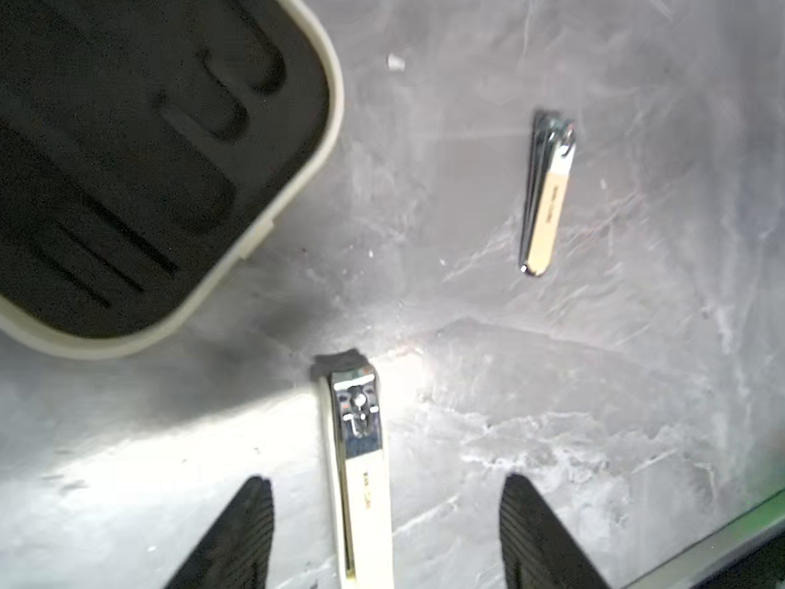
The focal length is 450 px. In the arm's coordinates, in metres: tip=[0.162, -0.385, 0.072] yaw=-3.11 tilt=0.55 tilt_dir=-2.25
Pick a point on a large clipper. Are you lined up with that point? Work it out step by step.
Large clipper: at (362, 486)
Going straight down, the gripper lands at: (337, 403)
Gap right in the image ≈ 0.008 m
Gap up in the image ≈ -0.027 m
Image right, in the arm's axes = (cos(yaw), sin(yaw)) = (cos(-3.11), sin(-3.11)) = (-1.000, -0.032)
Image up, in the arm's axes = (-sin(yaw), cos(yaw)) = (0.032, -1.000)
Move = gap right × image right + gap up × image up = 0.008 × (-1.000, -0.032) + (-0.027) × (0.032, -1.000) = (-0.009, 0.027) m
Target = tip + move = (0.162, -0.385) + (-0.009, 0.027) = (0.153, -0.358) m
Length of the move = √((-0.009)² + 0.027²) = 0.028 m
Lined up (within 0.02 m)? 0.028 ≥ 0.02, so no
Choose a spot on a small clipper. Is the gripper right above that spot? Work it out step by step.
Small clipper: at (547, 194)
Going straight down, the gripper lands at: (337, 403)
Gap right in the image ≈ 0.083 m
Gap up in the image ≈ 0.063 m
Image right, in the arm's axes = (cos(yaw), sin(yaw)) = (cos(-3.11), sin(-3.11)) = (-1.000, -0.032)
Image up, in the arm's axes = (-sin(yaw), cos(yaw)) = (0.032, -1.000)
Move = gap right × image right + gap up × image up = 0.083 × (-1.000, -0.032) + 0.063 × (0.032, -1.000) = (-0.081, -0.066) m
Target = tip + move = (0.162, -0.385) + (-0.081, -0.066) = (0.081, -0.451) m
Length of the move = √((-0.081)² + (-0.066)²) = 0.104 m
Lined up (within 0.02 m)? 0.104 ≥ 0.02, so no
